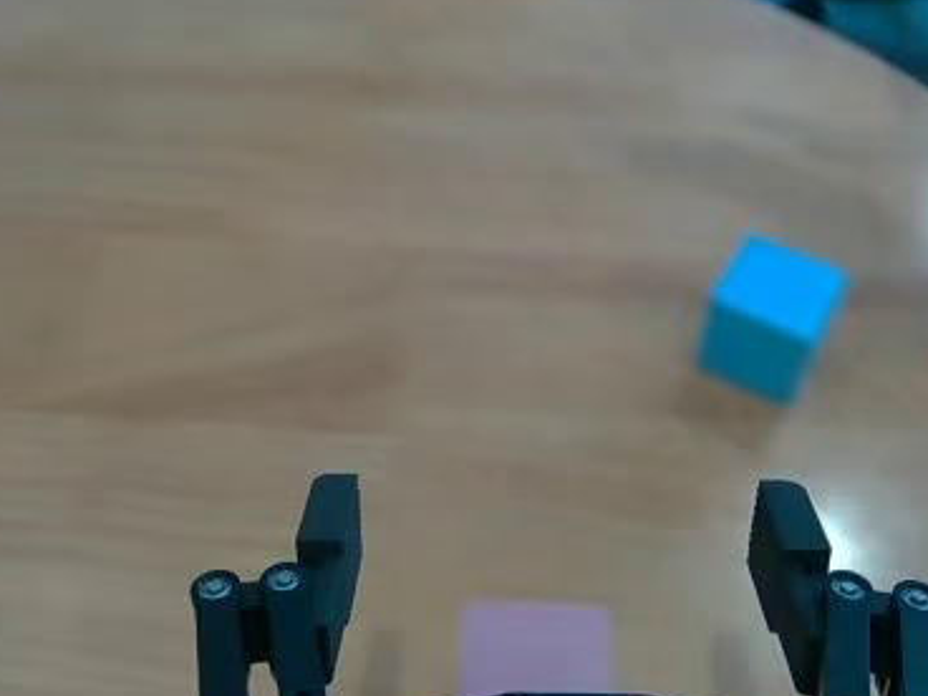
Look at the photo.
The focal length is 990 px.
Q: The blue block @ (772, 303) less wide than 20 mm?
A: No
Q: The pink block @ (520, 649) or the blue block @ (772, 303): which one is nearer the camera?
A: The pink block
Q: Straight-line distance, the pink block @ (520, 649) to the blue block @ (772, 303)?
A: 120 mm
